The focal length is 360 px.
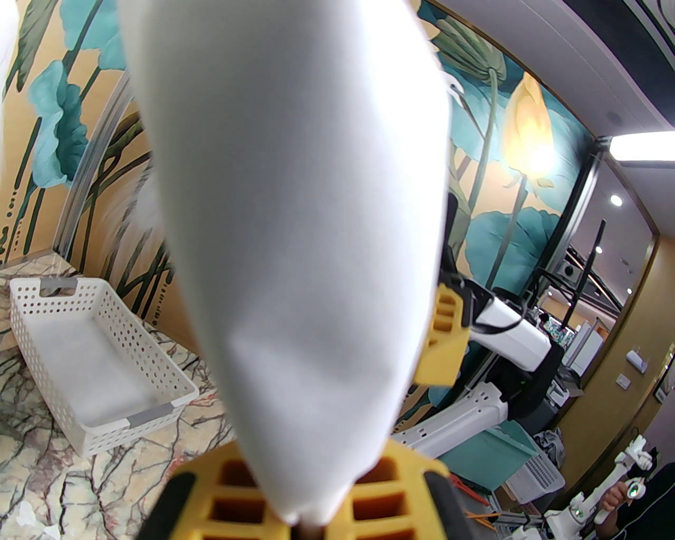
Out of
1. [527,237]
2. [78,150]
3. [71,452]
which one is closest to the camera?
[71,452]

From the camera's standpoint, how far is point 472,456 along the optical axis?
0.693 meters

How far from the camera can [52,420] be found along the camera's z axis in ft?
1.078

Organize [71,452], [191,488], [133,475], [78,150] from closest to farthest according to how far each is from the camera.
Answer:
[191,488] → [71,452] → [133,475] → [78,150]

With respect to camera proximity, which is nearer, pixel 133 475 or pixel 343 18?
pixel 343 18

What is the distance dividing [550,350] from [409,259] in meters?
0.501

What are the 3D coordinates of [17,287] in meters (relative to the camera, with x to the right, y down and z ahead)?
(-0.448, 0.043, 0.394)

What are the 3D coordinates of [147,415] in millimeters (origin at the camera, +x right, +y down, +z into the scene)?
(-199, 193, 372)

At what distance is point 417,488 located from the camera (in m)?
0.054

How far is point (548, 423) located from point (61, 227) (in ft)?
13.366

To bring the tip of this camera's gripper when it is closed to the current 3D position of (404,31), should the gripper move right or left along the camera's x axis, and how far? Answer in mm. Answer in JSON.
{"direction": "right", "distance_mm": 17}

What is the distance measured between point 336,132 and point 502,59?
848mm

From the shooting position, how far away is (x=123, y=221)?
71.1 centimetres

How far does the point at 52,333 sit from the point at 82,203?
358mm

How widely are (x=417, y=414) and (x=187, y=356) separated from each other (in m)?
0.553

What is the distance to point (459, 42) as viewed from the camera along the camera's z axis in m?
0.606

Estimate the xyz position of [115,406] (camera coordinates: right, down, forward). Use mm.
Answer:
(-286, 219, 430)

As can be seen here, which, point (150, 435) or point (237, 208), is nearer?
point (237, 208)

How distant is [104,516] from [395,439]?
40.4 cm

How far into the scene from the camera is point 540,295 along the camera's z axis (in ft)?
2.084

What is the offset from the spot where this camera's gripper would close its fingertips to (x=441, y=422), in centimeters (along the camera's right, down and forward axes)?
(19.3, 18.3, 33.7)

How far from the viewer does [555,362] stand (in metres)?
0.390

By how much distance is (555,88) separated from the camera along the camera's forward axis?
2.002 m

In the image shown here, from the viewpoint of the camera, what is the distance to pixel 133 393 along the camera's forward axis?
479mm

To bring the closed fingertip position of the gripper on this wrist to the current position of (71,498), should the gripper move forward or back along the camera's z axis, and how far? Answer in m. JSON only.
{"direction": "forward", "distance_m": 0.158}

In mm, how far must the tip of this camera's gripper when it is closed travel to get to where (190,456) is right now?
453

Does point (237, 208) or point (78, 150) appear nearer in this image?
point (237, 208)
